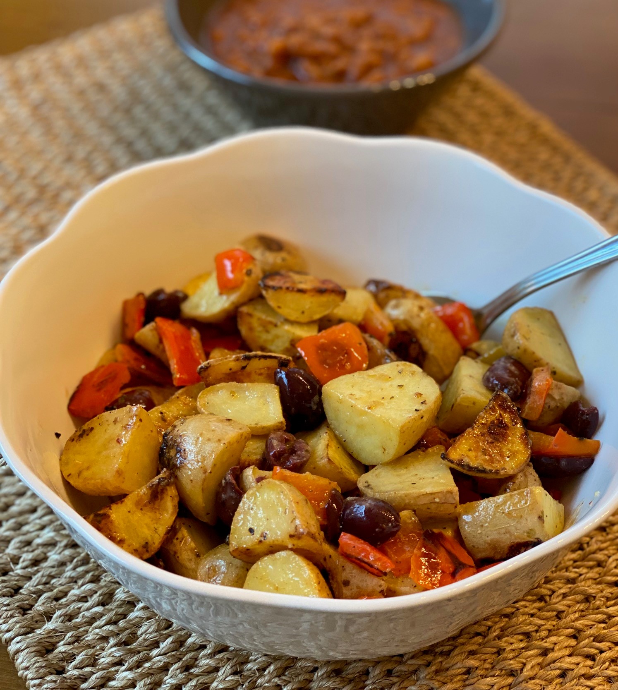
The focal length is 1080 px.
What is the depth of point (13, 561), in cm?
38.6
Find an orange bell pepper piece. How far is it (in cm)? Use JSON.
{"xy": [334, 352], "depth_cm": 40.2}
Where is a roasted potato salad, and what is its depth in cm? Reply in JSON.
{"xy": [324, 433], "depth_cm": 37.5}
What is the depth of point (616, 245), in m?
0.388
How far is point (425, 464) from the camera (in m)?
0.365
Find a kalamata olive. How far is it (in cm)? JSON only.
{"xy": [300, 398], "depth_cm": 37.5}
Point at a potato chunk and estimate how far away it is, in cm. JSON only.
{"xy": [381, 410], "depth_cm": 36.5}
